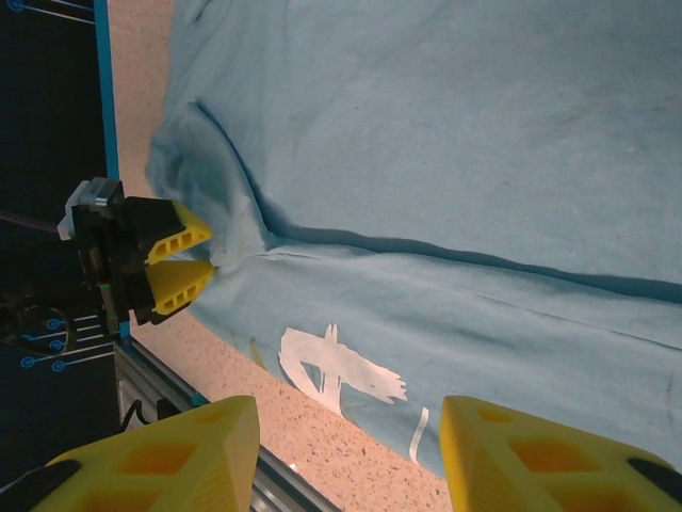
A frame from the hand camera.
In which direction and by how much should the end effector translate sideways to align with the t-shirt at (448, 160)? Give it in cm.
Best guess: 5.5cm to the right.
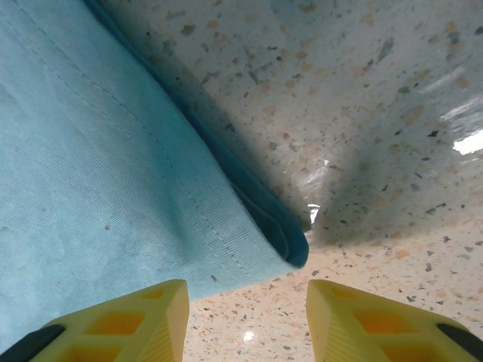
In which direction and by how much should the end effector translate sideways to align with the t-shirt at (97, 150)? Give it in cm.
Best guess: 4.7cm to the left.
